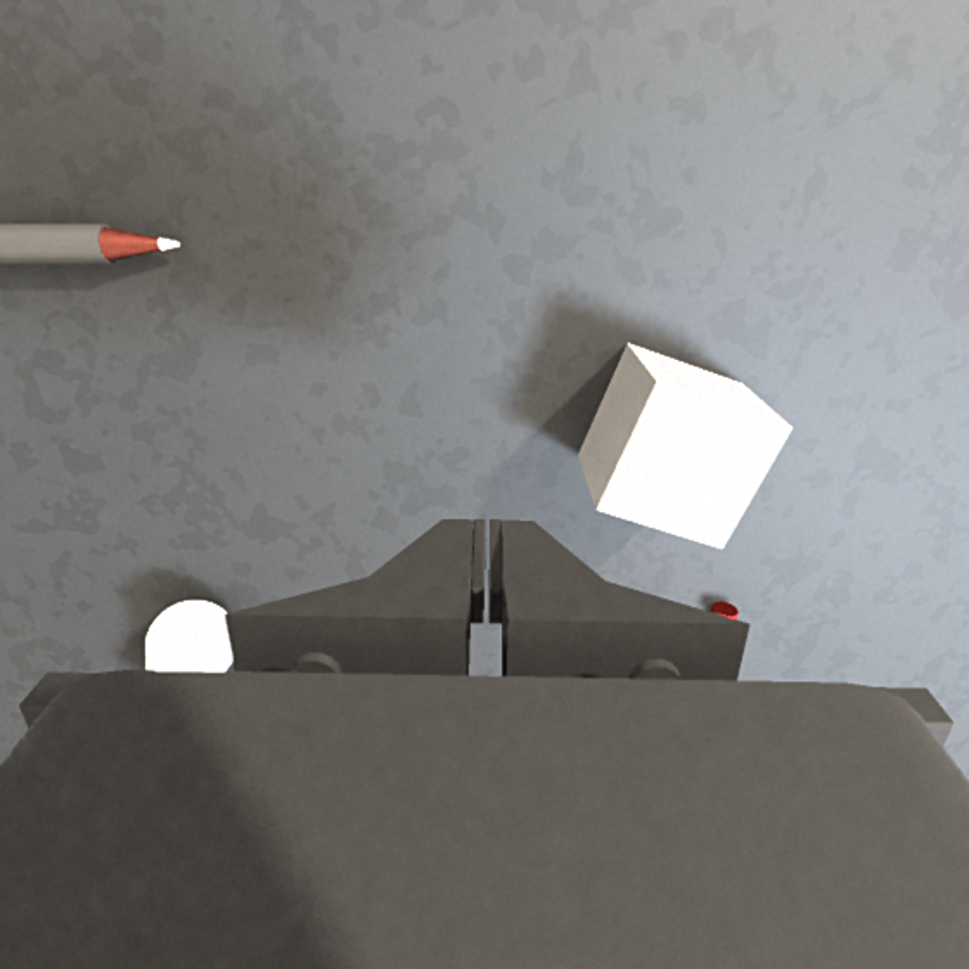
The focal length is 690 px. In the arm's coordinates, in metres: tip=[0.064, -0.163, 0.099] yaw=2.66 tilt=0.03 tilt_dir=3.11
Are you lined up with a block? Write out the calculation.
Block: pixel (679, 447)
Where the gripper would land: (484, 415)
Offset right in the picture ≈ 0.040 m
Offset up in the picture ≈ 0.005 m (as if seen from straight overhead; perspective puts the point's pixel below the landing spot)
Picture right, in the arm's axes = (cos(yaw), sin(yaw)) = (cos(2.66), sin(2.66)) = (-0.886, 0.463)
Picture up, in the arm's axes = (-sin(yaw), cos(yaw)) = (-0.463, -0.886)
Move = offset right × picture right + offset up × picture up = 0.040 × (-0.886, 0.463) + 0.005 × (-0.463, -0.886) = (-0.038, 0.014) m
New position = tip + move = (0.064, -0.163) + (-0.038, 0.014) = (0.026, -0.149) m
Length of the move = √((-0.038)² + 0.014²) = 0.040 m
Lined up (within 0.02 m)? 0.040 ≥ 0.02, so no
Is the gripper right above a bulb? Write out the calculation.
Bulb: pixel (189, 639)
Where the gripper would land: (484, 415)
Offset right in the picture ≈ -0.076 m
Offset up in the picture ≈ -0.054 m
Picture right, in the arm's axes = (cos(yaw), sin(yaw)) = (cos(2.66), sin(2.66)) = (-0.886, 0.463)
Picture up, in the arm's axes = (-sin(yaw), cos(yaw)) = (-0.463, -0.886)
Move = offset right × picture right + offset up × picture up = -0.076 × (-0.886, 0.463) + (-0.054) × (-0.463, -0.886) = (0.092, 0.013) m
New position = tip + move = (0.064, -0.163) + (0.092, 0.013) = (0.156, -0.150) m
Length of the move = √(0.092² + 0.013²) = 0.093 m
Lined up (within 0.02 m)? 0.093 ≥ 0.02, so no
